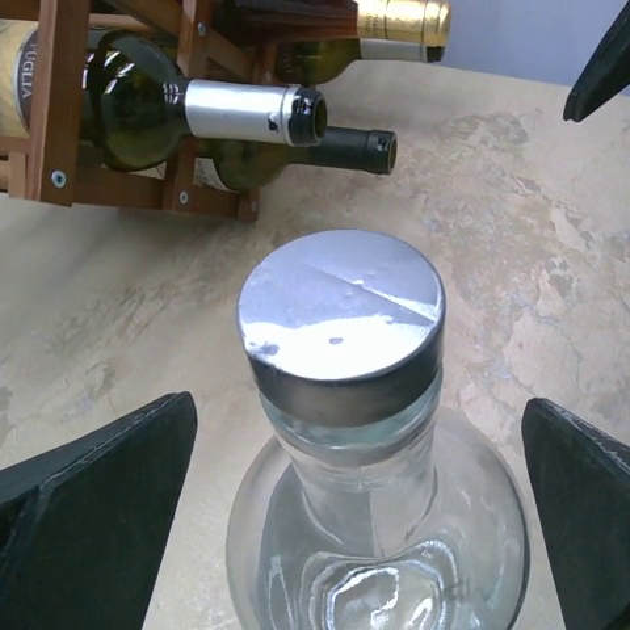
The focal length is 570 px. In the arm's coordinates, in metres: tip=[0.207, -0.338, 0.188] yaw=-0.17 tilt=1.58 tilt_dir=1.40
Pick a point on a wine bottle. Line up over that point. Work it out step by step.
Wine bottle: pixel (314, 62)
Where the gripper would land: (399, 606)
Offset right in the image ≈ -0.061 m
Offset up in the image ≈ 0.415 m
Image right, in the arm's axes = (cos(yaw), sin(yaw)) = (cos(-0.17), sin(-0.17)) = (0.986, -0.169)
Image up, in the arm's axes = (-sin(yaw), cos(yaw)) = (0.169, 0.986)
Move = offset right * image right + offset up * image up = -0.061 * (0.986, -0.169) + 0.415 * (0.169, 0.986) = (0.010, 0.419) m
Target = tip + move = (0.207, -0.338) + (0.010, 0.419) = (0.217, 0.081) m
Length of the move = sqrt(0.010^2 + 0.419^2) = 0.419 m
Lined up to begin with (within 0.02 m)? 0.419 >= 0.02, so no
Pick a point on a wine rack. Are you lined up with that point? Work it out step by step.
Wine rack: pixel (28, 167)
Where the gripper would land: (399, 606)
Offset right in the image ≈ -0.150 m
Offset up in the image ≈ 0.134 m
Image right, in the arm's axes = (cos(yaw), sin(yaw)) = (cos(-0.17), sin(-0.17)) = (0.986, -0.169)
Image up, in the arm's axes = (-sin(yaw), cos(yaw)) = (0.169, 0.986)
Move = offset right * image right + offset up * image up = -0.150 * (0.986, -0.169) + 0.134 * (0.169, 0.986) = (-0.125, 0.157) m
Target = tip + move = (0.207, -0.338) + (-0.125, 0.157) = (0.082, -0.181) m
Length of the move = sqrt((-0.125)^2 + 0.157^2) = 0.201 m
Lined up (within 0.02 m)? 0.201 >= 0.02, so no
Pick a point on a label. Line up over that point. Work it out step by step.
Label: pixel (205, 176)
Where the gripper would land: (399, 606)
Offset right in the image ≈ -0.124 m
Offset up in the image ≈ 0.253 m
Image right, in the arm's axes = (cos(yaw), sin(yaw)) = (cos(-0.17), sin(-0.17)) = (0.986, -0.169)
Image up, in the arm's axes = (-sin(yaw), cos(yaw)) = (0.169, 0.986)
Move = offset right * image right + offset up * image up = -0.124 * (0.986, -0.169) + 0.253 * (0.169, 0.986) = (-0.080, 0.270) m
Target = tip + move = (0.207, -0.338) + (-0.080, 0.270) = (0.127, -0.068) m
Length of the move = sqrt((-0.080)^2 + 0.270^2) = 0.282 m
Lined up to begin with (within 0.02 m)? 0.282 >= 0.02, so no
